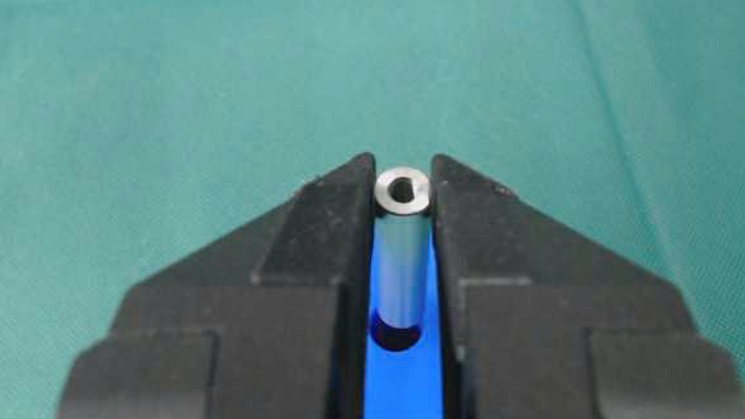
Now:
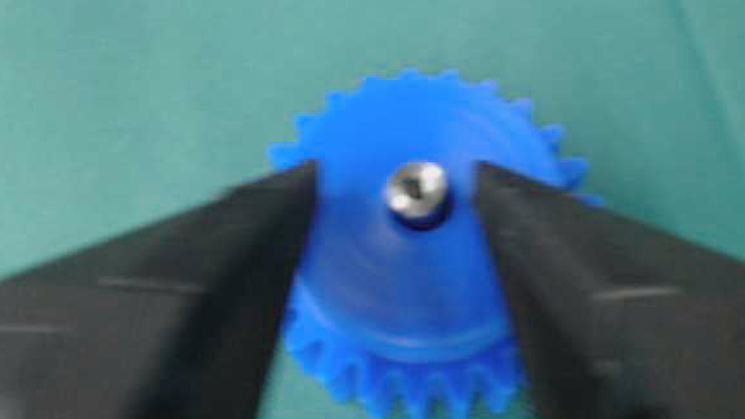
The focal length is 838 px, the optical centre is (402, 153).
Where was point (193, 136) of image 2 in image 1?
hidden
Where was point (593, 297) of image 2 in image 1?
on the gripper
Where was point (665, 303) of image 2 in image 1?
on the gripper
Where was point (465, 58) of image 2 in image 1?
hidden
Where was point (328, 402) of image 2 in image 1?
out of view
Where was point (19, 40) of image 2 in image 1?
[58, 168]
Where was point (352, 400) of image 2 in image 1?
out of view
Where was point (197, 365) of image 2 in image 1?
on the gripper
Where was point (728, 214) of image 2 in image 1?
hidden
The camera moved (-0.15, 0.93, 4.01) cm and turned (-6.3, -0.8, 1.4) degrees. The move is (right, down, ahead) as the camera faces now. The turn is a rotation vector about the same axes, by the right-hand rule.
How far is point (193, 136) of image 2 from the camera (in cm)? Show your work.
In image 1: hidden, so can't triangulate
Estimated depth ≈ 22.8 cm
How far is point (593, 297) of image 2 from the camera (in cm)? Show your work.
In image 1: it moves with the camera, so can't triangulate
Estimated depth ≈ 10.1 cm
